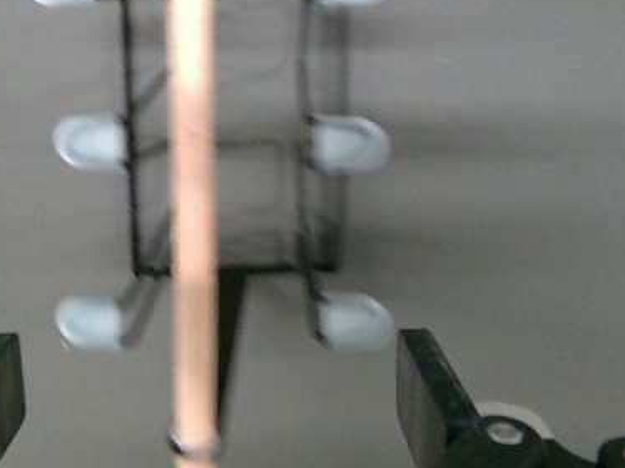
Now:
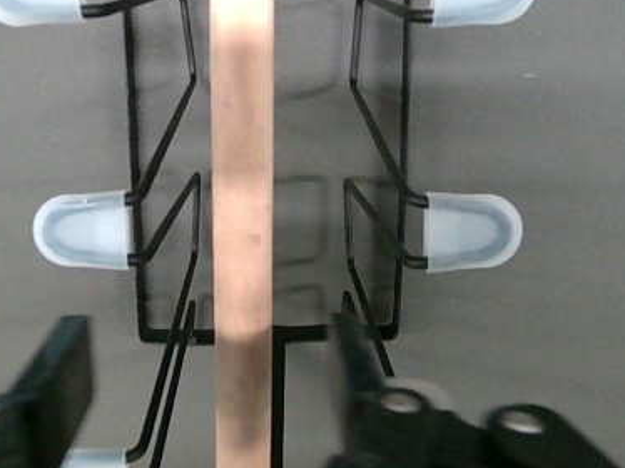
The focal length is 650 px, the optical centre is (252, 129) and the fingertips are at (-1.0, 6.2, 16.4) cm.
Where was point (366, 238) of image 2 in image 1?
[315, 192]
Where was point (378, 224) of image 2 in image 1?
[323, 181]
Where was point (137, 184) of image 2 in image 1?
[131, 147]
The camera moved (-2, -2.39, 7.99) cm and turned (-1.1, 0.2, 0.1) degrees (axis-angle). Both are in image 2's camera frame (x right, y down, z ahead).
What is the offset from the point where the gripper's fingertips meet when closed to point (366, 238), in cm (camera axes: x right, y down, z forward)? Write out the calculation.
Match in image 1: (315, 192)
Lens distortion: small
Without the rotation = (315, 192) rotated by (1.1, -0.2, -0.1) degrees = (313, 179)
Shift in y = 179 - 238 = -59 px
Pixels from centre = 179 - 129 = 50 px
Depth = (focal length · move down - pixels from centre · move ahead) / shift = (650 · (-2.39) - 50 · 7.99) / (-59) = (-1553.5 - 399.5) / (-59) = -1953 / (-59) = 33.1 cm
Right of the camera = (x - centre x) · depth / focal length = (366 - 252) · 33.1 / 650 = 5.8 cm
Down from the camera = (y - centre y) · depth / focal length = (238 - 129) · 33.1 / 650 = 5.6 cm
From the fingertips = (right, down, depth) - fingertips = (5.8, 5.6, 33.1) - (-1.0, 6.2, 16.4) = (6.8, -0.6, 16.7) cm
Between the fingers? no
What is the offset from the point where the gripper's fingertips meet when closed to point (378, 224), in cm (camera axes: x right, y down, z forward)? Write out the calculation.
Match in image 1: (323, 181)
Lens distortion: small
Without the rotation = (323, 181) rotated by (1.1, -0.2, -0.1) degrees = (321, 168)
Shift in x = 321 - 378 = -57 px
Pixels from centre = 321 - 252 = 69 px
Depth = (focal length · move right - pixels from centre · move ahead) / shift = (650 · (-2) - 69 · 7.99) / (-57) = (-1300 - 551.31) / (-57) = -1851.31 / (-57) = 32.5 cm
Right of the camera = (x - centre x) · depth / focal length = (378 - 252) · 32.5 / 650 = 6.3 cm
Down from the camera = (y - centre y) · depth / focal length = (224 - 129) · 32.5 / 650 = 4.8 cm
From the fingertips = (right, down, depth) - fingertips = (6.3, 4.8, 32.5) - (-1.0, 6.2, 16.4) = (7.3, -1.4, 16.1) cm
Between the fingers? no
